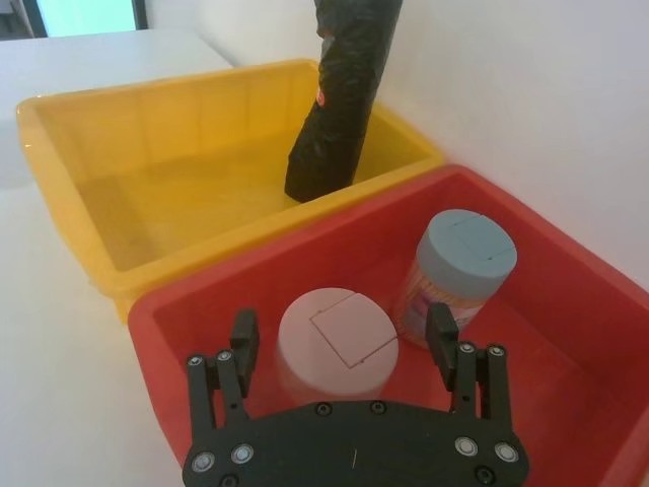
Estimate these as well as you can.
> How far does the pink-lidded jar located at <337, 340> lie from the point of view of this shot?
roughly 15.3 centimetres
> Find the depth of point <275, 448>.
roughly 10.7 centimetres
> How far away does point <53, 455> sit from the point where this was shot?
roughly 19.5 centimetres
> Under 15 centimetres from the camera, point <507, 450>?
yep
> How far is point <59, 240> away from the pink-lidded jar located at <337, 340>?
roughly 22.6 centimetres
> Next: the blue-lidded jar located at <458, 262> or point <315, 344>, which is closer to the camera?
point <315, 344>
